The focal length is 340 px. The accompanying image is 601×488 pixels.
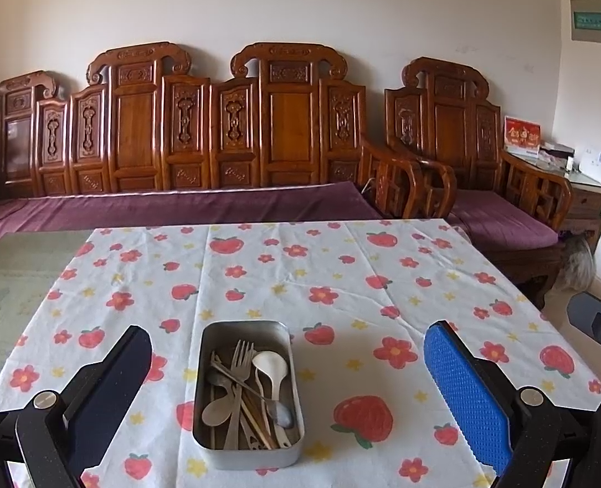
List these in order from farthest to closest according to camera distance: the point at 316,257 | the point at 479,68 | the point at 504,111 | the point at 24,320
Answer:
1. the point at 504,111
2. the point at 479,68
3. the point at 316,257
4. the point at 24,320

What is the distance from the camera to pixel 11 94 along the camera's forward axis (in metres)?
1.16

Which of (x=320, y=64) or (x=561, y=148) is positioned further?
(x=561, y=148)

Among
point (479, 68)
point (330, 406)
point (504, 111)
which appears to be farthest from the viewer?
point (504, 111)

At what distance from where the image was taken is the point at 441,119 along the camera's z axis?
4.990 feet

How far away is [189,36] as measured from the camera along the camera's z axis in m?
1.27

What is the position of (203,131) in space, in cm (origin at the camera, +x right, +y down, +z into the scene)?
(-42.7, -49.3, 139.9)

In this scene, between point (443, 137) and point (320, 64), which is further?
point (443, 137)

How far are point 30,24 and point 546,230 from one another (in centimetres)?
265.4

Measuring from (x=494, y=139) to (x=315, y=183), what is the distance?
1032mm

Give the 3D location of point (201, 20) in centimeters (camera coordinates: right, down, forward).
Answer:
(-44.1, -100.7, 124.9)

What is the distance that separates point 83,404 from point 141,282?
0.63 meters

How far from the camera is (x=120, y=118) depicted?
4.349 ft

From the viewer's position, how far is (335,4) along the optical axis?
4.232 feet

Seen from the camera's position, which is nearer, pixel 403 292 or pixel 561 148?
pixel 403 292

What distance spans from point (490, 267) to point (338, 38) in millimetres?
1222

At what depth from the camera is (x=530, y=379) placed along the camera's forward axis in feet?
1.43

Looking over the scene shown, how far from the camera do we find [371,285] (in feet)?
2.20

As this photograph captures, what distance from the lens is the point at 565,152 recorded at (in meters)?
1.51

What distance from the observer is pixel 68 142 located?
1.31m

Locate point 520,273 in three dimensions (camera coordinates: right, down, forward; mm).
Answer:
(893, 129, 1174)

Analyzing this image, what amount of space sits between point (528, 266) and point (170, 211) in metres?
1.43

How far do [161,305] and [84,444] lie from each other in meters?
0.56
